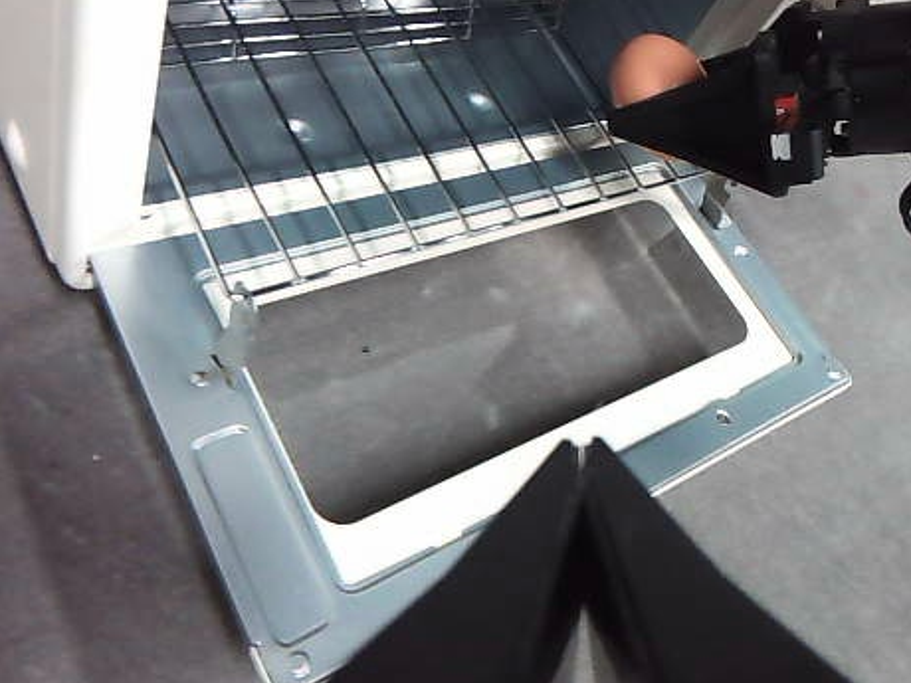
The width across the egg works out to 38 mm.
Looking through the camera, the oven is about 231 mm away.
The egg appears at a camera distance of 398 mm.
